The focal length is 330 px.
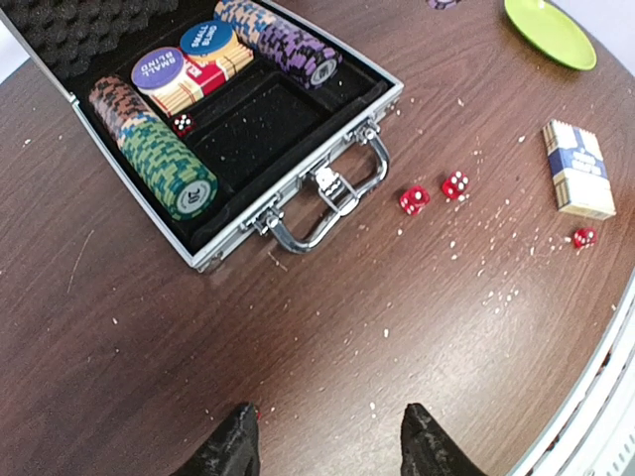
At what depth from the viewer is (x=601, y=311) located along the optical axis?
228mm

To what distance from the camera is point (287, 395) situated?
0.669 ft

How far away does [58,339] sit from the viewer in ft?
0.66

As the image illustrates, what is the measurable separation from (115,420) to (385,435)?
0.638 ft

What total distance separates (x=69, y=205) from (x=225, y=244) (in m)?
0.16

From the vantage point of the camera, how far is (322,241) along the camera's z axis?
233 millimetres

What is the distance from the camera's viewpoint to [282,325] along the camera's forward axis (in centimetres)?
21.6

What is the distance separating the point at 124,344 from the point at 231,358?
0.08 metres

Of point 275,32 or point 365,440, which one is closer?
point 365,440

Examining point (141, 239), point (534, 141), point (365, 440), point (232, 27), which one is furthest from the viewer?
point (534, 141)

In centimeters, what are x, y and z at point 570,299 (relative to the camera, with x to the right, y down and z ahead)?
(20.8, 4.5, 23.0)

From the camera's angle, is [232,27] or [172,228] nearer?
[172,228]

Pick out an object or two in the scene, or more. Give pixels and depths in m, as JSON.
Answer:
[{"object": "loose dice", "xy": [414, 198], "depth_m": 0.231}, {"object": "table", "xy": [150, 377], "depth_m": 0.201}, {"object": "open case", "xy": [229, 239], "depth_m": 0.206}, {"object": "card box", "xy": [577, 169], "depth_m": 0.242}, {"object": "card deck", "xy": [199, 80], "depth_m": 0.237}]

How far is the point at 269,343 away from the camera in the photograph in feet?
0.70

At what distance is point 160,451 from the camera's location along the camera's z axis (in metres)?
0.19

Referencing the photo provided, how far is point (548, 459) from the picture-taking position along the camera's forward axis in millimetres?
193

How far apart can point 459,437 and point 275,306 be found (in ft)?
0.53

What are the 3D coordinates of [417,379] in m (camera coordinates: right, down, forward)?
(0.062, 0.090, 0.210)
